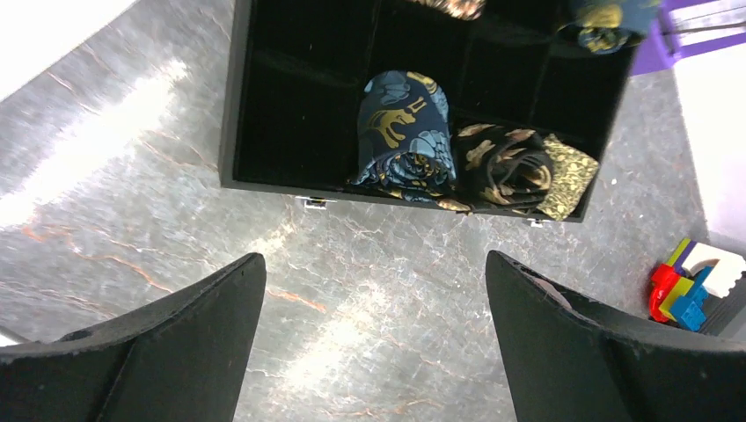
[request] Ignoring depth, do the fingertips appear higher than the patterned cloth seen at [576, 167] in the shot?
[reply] no
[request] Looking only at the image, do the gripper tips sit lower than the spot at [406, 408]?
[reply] no
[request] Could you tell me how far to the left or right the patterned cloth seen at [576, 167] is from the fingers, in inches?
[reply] 7.4 in to the right
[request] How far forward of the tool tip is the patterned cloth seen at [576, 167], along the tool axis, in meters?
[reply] approximately 0.177 m
